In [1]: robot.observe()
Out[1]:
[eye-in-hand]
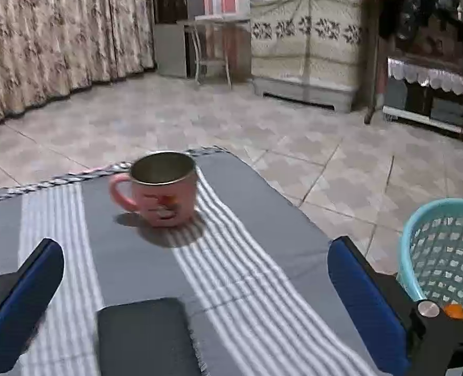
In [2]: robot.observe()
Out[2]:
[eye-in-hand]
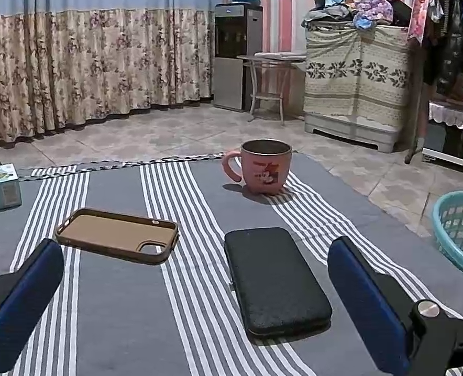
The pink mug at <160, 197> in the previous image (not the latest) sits 1 ft from the camera.
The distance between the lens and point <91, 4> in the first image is 7 ft.
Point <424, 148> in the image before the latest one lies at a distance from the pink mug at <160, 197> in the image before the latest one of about 6 ft.
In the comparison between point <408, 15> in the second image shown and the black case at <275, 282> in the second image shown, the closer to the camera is the black case at <275, 282> in the second image shown.
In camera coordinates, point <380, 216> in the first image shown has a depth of 4 ft.
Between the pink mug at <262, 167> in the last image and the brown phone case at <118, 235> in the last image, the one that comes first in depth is the brown phone case.
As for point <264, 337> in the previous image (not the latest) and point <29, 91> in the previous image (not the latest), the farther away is point <29, 91> in the previous image (not the latest).
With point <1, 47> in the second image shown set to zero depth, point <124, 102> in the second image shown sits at 3 ft.
